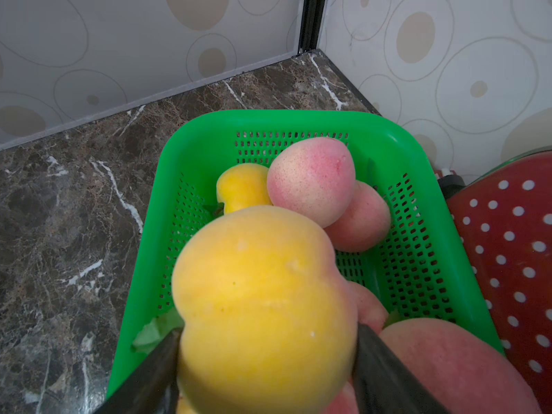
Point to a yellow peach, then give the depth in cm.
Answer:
(263, 305), 7.4 cm

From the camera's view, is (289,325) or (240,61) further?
(240,61)

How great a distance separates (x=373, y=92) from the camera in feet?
1.403

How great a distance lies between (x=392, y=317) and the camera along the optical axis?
18.5 centimetres

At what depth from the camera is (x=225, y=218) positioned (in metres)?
0.097

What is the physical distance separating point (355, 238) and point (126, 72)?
447mm

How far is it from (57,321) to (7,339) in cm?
4.6

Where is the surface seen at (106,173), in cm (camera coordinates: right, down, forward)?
(-24.0, -4.4, 32.0)

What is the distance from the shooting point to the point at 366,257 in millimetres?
286

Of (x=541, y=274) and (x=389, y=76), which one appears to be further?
(x=389, y=76)

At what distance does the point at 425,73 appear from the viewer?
342 millimetres

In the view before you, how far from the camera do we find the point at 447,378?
4.76 inches

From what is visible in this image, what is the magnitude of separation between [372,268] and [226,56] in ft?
1.469

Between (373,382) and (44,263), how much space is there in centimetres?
35.6

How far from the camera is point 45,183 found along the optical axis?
30.7 cm

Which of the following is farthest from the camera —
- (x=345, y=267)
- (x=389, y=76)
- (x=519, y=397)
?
(x=389, y=76)

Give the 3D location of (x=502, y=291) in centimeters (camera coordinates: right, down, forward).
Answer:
(16.0, 5.6, 16.9)

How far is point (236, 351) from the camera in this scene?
71mm
